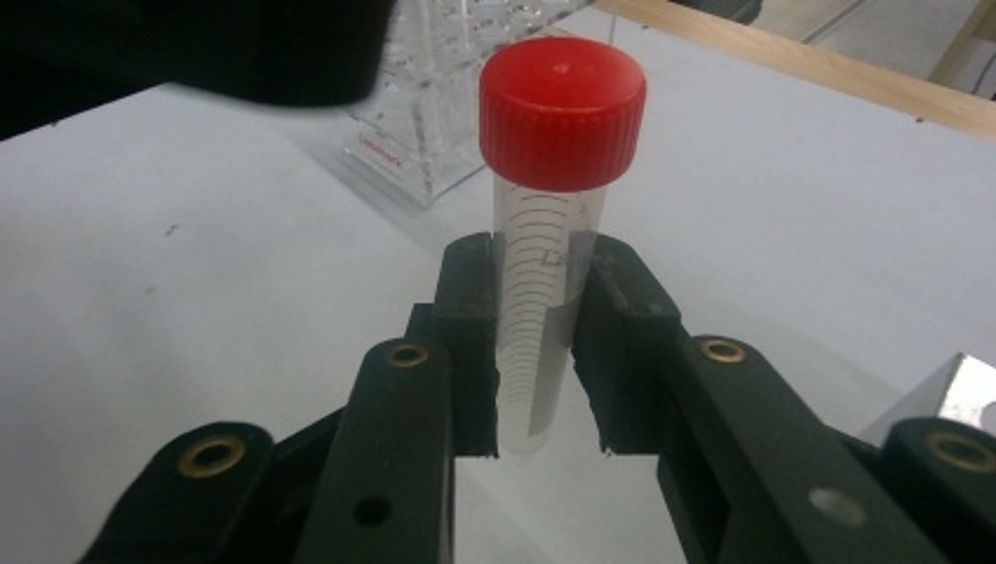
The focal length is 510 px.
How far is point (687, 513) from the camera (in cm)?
7.4
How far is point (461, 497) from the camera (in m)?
0.177
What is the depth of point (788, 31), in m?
1.861
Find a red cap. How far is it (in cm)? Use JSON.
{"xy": [562, 83], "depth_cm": 6.3}
